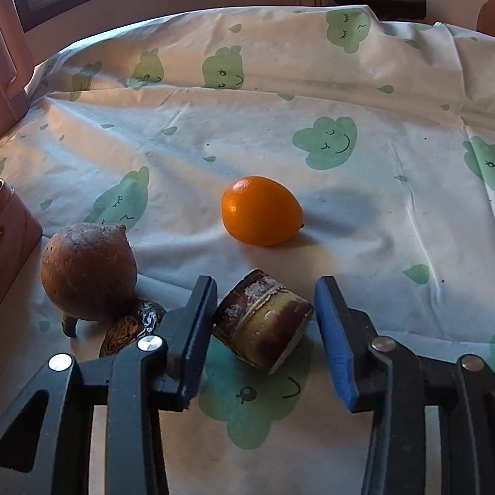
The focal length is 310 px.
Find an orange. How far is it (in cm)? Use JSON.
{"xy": [263, 210], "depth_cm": 14.1}
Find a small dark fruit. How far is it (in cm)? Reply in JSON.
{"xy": [132, 328], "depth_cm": 10.5}
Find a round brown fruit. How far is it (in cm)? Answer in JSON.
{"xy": [89, 270], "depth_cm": 10.8}
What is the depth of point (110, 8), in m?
0.954
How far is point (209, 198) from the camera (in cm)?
18.1
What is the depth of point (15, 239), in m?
0.153
